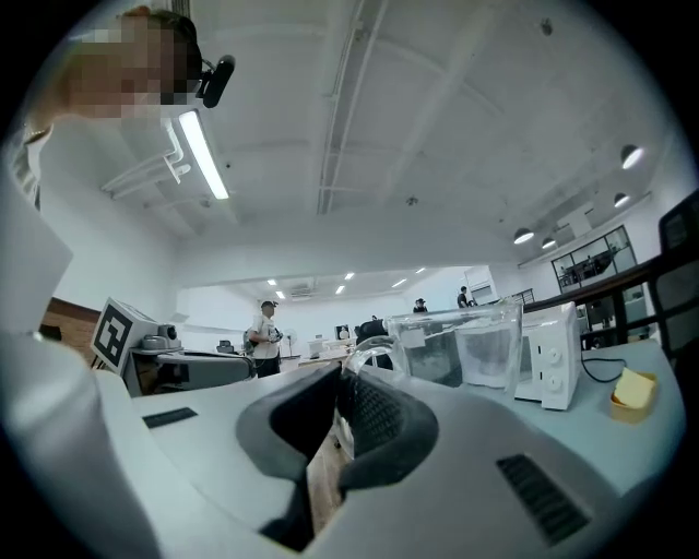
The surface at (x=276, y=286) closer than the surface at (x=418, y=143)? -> No.
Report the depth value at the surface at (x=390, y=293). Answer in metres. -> It's 6.15 m away.
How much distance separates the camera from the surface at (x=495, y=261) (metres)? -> It's 4.18 m away.
